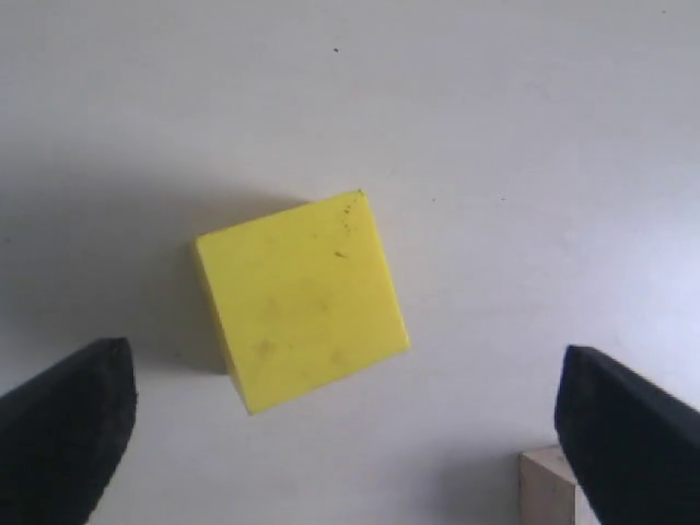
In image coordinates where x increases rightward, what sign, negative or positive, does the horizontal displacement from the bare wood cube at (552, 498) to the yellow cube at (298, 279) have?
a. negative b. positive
a
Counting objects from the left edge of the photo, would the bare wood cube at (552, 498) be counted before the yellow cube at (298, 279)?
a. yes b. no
b
